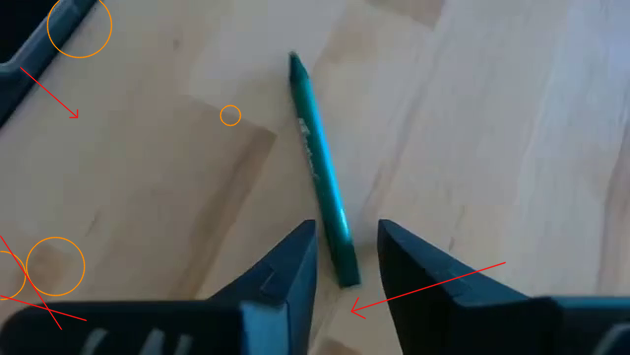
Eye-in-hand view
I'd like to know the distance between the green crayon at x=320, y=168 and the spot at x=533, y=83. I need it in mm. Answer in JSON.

{"result_mm": 90}

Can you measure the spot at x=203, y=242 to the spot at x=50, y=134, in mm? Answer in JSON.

{"result_mm": 69}

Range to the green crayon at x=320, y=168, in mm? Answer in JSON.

{"result_mm": 109}

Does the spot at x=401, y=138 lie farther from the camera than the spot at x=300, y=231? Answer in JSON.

{"result": true}

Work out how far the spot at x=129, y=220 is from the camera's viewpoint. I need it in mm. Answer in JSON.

{"result_mm": 107}

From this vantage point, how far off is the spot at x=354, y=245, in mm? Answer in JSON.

{"result_mm": 107}

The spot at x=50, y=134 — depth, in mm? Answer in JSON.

{"result_mm": 113}

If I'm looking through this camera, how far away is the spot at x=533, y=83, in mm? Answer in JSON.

{"result_mm": 123}

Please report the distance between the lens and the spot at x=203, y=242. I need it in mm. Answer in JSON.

{"result_mm": 106}

